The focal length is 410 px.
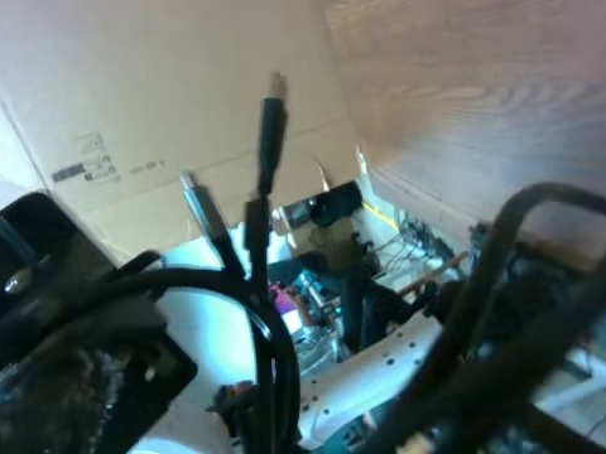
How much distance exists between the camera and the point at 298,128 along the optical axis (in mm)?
926

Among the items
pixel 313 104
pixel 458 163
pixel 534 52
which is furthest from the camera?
pixel 313 104

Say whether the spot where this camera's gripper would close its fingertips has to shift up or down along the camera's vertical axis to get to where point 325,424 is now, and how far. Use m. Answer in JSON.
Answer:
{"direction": "down", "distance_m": 0.175}

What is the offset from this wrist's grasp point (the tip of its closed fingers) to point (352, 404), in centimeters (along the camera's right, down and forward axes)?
(5.9, 15.5, 34.7)

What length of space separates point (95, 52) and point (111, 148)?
186mm

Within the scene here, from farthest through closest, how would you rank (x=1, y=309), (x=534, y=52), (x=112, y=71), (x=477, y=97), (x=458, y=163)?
(x=112, y=71)
(x=458, y=163)
(x=477, y=97)
(x=534, y=52)
(x=1, y=309)

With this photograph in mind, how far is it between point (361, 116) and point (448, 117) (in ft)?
1.028

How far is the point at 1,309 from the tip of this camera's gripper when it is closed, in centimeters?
9.5

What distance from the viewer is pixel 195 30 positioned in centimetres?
80.5

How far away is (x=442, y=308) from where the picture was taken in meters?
0.464

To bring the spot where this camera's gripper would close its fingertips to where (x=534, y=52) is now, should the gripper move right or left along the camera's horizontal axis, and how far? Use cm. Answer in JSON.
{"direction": "right", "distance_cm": 23.3}

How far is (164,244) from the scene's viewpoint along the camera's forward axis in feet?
3.000

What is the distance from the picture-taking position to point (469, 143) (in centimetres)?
56.8

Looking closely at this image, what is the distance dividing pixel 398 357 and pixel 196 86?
2.182ft

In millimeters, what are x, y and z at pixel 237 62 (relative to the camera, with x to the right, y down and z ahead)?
(-136, -345, 847)

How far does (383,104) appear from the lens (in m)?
0.760

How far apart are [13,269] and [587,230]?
0.495m

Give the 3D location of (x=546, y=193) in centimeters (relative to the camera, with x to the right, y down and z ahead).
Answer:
(27.0, -3.7, 47.1)

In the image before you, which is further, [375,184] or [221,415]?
[375,184]

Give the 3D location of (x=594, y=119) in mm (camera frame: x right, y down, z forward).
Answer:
(262, -98, 383)

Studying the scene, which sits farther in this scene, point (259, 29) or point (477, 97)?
point (259, 29)

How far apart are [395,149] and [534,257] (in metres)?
0.346

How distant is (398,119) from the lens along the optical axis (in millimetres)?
724

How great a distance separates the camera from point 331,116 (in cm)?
94.1

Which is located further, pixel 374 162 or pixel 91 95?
pixel 374 162

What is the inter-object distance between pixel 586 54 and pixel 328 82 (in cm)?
60.6

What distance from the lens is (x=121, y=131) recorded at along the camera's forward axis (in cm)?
82.0
